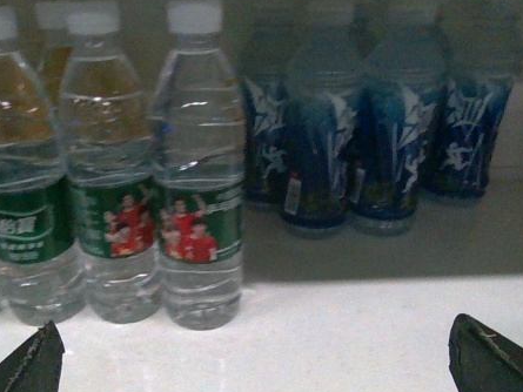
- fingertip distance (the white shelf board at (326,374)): 24 centimetres
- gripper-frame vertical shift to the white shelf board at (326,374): 17 centimetres down
